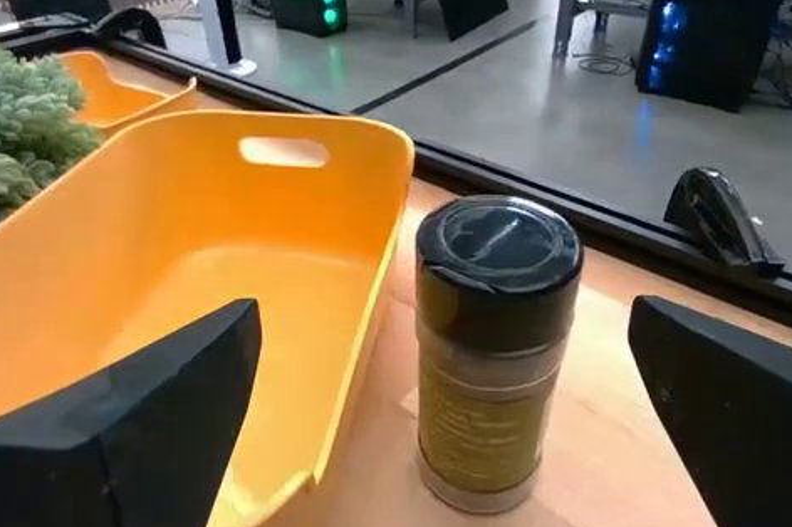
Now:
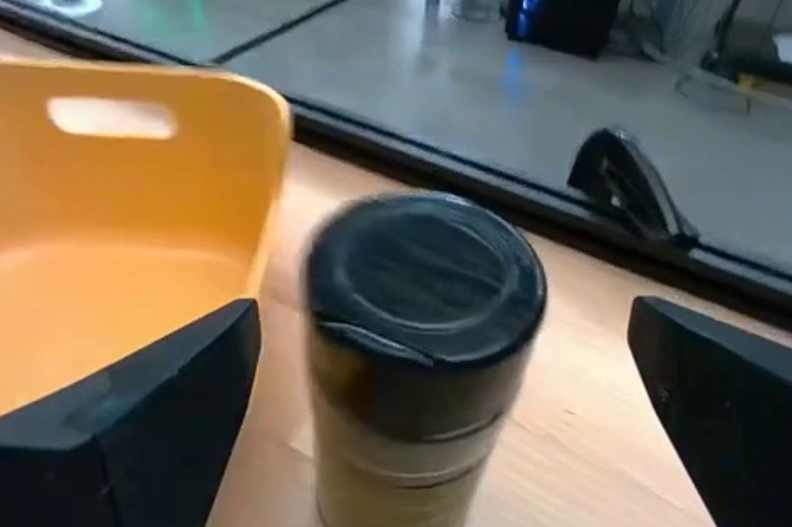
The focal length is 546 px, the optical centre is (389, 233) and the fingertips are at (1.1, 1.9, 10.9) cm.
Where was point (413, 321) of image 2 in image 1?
[485, 266]
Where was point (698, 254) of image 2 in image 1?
[785, 283]
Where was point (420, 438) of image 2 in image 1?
[490, 355]
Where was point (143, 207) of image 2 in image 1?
[296, 220]
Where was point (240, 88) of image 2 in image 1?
[376, 129]
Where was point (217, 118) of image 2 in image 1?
[357, 152]
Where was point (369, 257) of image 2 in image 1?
[460, 228]
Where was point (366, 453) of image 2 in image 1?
[454, 369]
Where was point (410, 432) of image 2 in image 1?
[482, 348]
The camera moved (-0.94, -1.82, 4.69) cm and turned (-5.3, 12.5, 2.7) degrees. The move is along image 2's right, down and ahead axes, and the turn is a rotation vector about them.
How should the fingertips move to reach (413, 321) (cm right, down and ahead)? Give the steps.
Same point in image 1: (485, 266)
Lens distortion: small
With the camera's turn undone = (485, 266) rotated by (5.3, -12.5, -2.7) degrees = (365, 213)
Disparity in y = 213 − 321 = -108 px
Pixels from centre = 213 − 233 = -20 px
Depth = (focal length × move down − pixels from centre × move ahead) ÷ disparity = (546 × (-1.82) − (-20) × 4.69) ÷ (-108) = (-993.72 − (-93.8)) ÷ (-108) = -899.92 ÷ (-108) = 8.3 cm
Right of the camera = (x − centre x) × depth ÷ focal length = (413 − 389) × 8.3 ÷ 546 = 0.4 cm
Down from the camera = (y − centre y) × depth ÷ focal length = (321 − 233) × 8.3 ÷ 546 = 1.3 cm
From the fingertips = (right, down, depth) − fingertips = (0.4, 1.3, 8.3) − (1.1, 1.9, 10.9) = (-0.7, -0.6, -2.6) cm
Between the fingers? maybe
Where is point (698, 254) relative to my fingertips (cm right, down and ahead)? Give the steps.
Same point in image 1: (785, 283)
Lens distortion: small
With the camera's turn undone = (785, 283) rotated by (5.3, -12.5, -2.7) degrees = (626, 215)
Disparity in x = 626 − 698 = -72 px
Pixels from centre = 626 − 389 = 237 px
Depth = (focal length × move right − pixels from centre × move ahead) ÷ disparity = (546 × (-0.94) − 237 × 4.69) ÷ (-72) = (-513.24 − 1111.53) ÷ (-72) = -1624.77 ÷ (-72) = 22.6 cm
Right of the camera ≈ 13.0 cm
Down from the camera ≈ 0.9 cm
From the fingertips = (right, down, depth) − fingertips = (13.0, 0.9, 22.6) − (1.1, 1.9, 10.9) = (11.9, -1.0, 11.7) cm
Between the fingers? no
